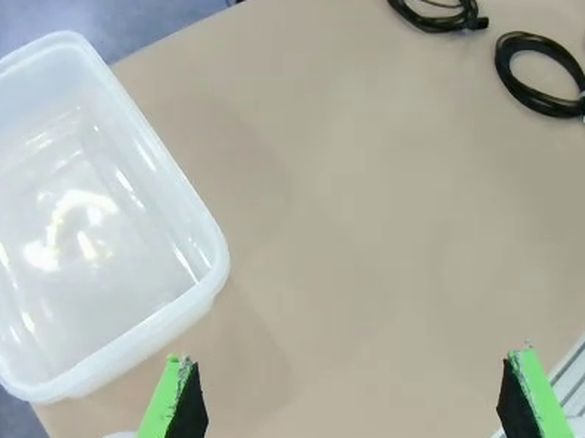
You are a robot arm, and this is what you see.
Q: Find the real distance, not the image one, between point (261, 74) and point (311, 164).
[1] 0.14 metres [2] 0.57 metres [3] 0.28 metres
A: 1
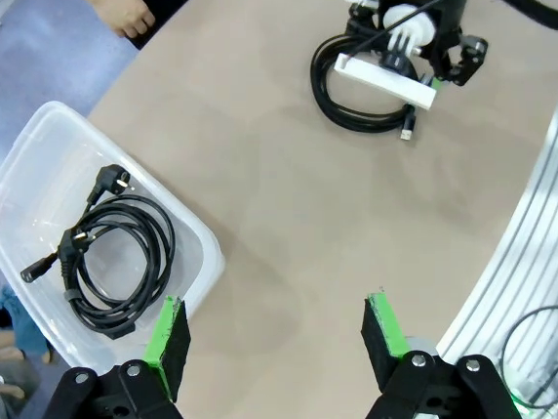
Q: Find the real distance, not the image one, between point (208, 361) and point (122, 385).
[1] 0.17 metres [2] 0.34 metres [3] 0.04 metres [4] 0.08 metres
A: 2
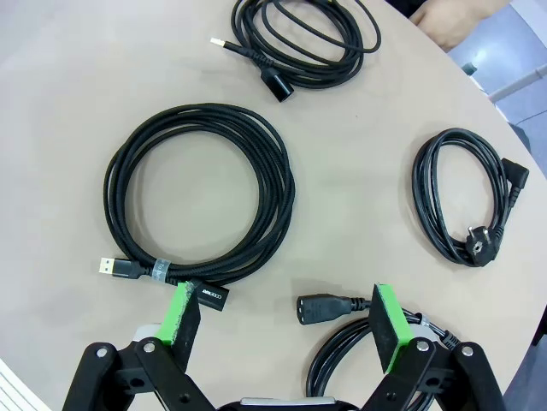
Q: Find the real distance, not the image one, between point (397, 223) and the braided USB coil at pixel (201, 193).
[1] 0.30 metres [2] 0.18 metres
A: 2
